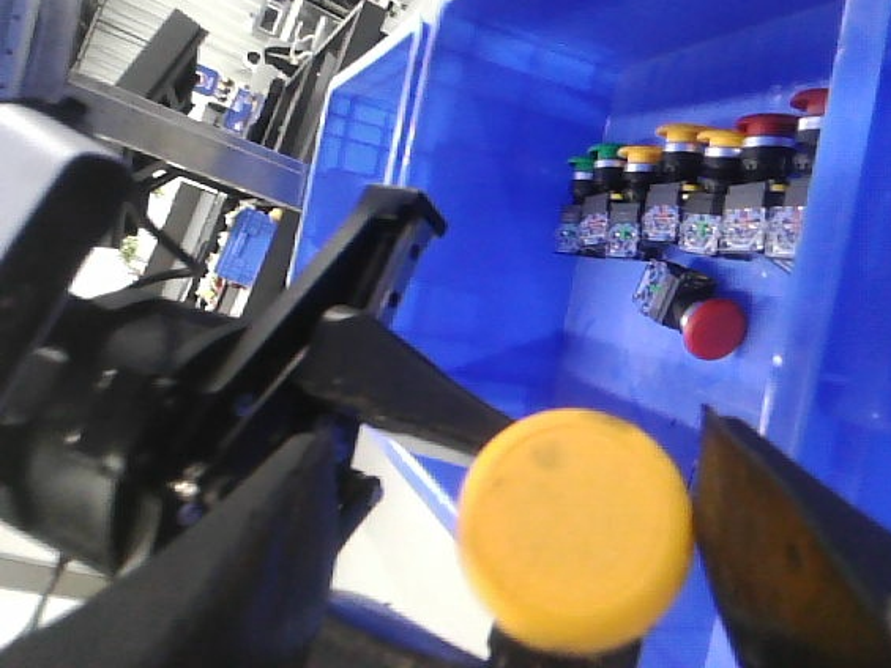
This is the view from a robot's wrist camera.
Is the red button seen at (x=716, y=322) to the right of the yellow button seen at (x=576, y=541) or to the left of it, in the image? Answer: Right.
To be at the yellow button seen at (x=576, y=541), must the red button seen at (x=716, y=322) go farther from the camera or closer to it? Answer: Closer.
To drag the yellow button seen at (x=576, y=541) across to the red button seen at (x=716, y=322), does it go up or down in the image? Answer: Up.
